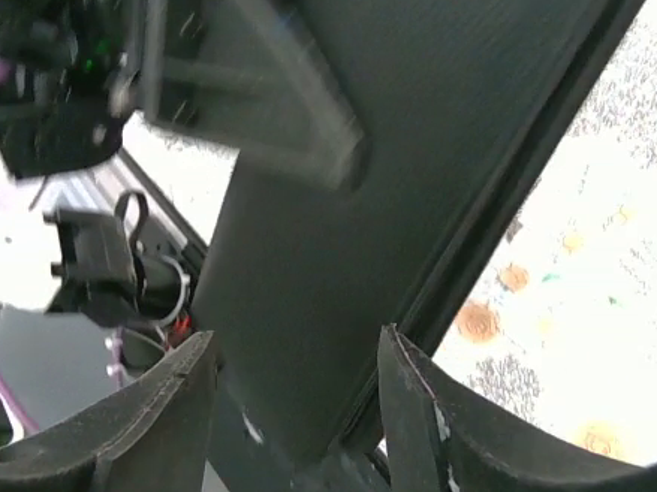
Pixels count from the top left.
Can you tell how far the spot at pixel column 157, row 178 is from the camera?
Roughly 630 mm.
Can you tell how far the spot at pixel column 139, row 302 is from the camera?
Roughly 511 mm.
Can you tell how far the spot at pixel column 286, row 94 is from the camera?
Roughly 181 mm.
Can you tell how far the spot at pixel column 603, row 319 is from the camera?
Roughly 365 mm.
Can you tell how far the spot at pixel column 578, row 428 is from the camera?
Roughly 359 mm.
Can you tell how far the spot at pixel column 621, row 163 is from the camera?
Roughly 381 mm.
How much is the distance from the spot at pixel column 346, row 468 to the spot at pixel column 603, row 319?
Just about 212 mm.
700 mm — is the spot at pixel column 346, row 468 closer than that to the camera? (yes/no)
yes
